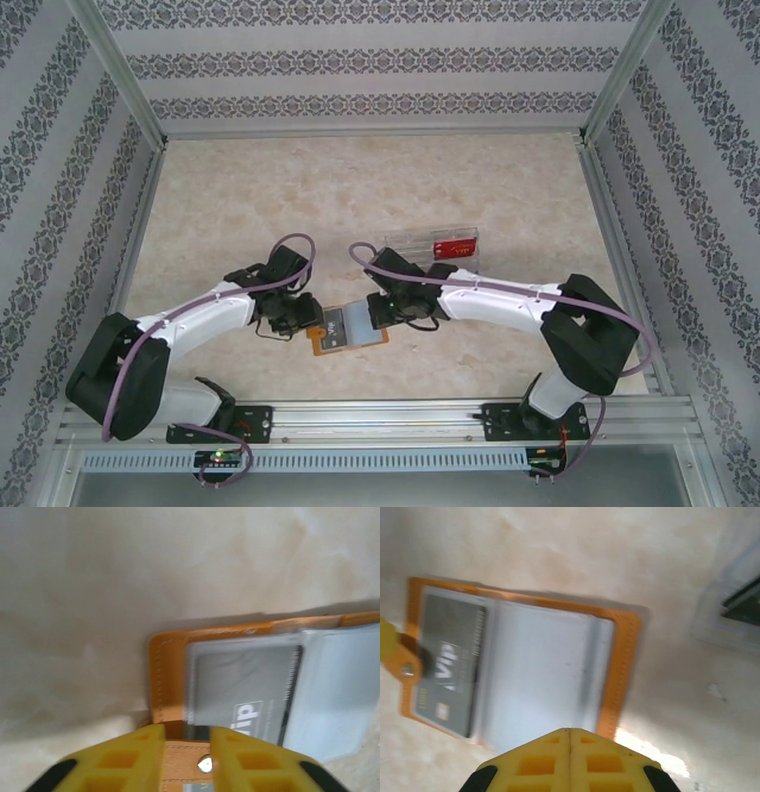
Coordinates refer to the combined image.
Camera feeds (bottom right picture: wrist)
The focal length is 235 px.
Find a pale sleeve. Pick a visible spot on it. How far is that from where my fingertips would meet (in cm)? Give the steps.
Where the fingertips would meet: pixel (571, 740), depth ≈ 9.3 cm
Pale sleeve: pixel (540, 673), depth ≈ 13.2 cm
Forward = object depth - fingertip depth = 13.2 - 9.3 = 3.9 cm
Right of the fingertips ≈ -1.7 cm
Down from the fingertips ≈ -2.3 cm
Total distance = √(forward² + right² + down²) = √(3.9² + (-1.7)² + (-2.3)²) = 4.8 cm
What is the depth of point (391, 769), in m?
0.193
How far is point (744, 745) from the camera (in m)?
0.115
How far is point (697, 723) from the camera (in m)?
0.120
